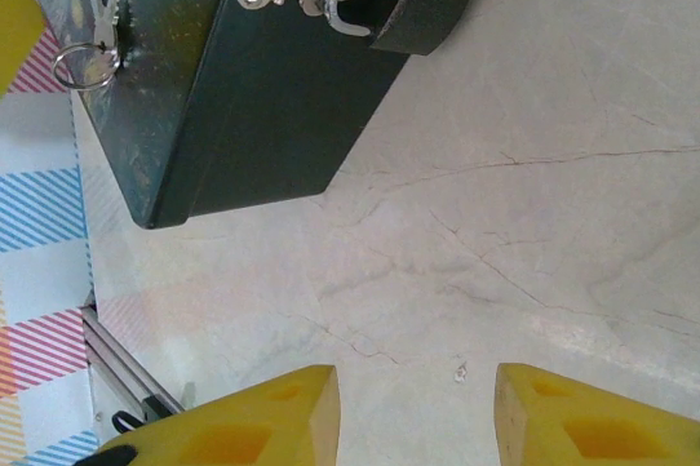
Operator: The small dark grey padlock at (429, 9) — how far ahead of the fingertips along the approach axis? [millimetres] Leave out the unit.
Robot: 107
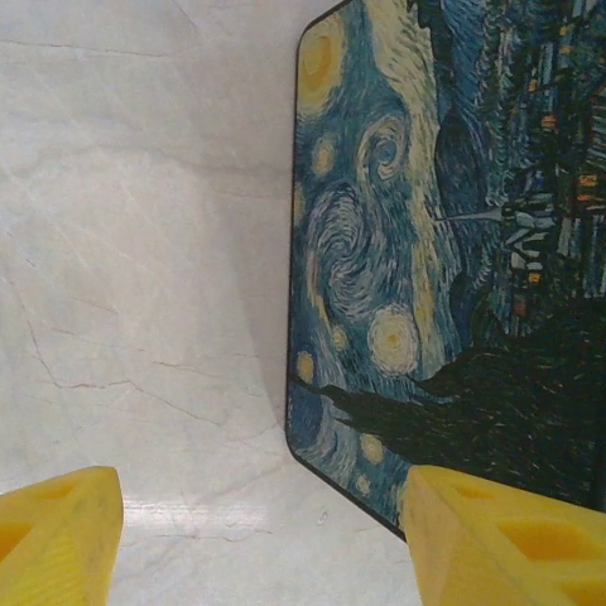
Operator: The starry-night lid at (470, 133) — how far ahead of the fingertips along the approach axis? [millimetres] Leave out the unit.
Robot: 115
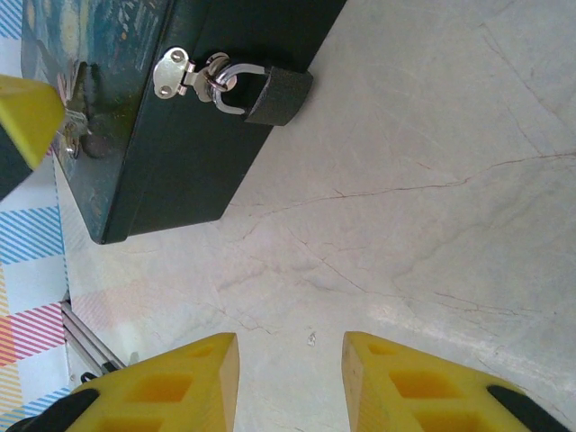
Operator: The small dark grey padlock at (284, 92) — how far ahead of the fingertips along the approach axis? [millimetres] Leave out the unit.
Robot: 114
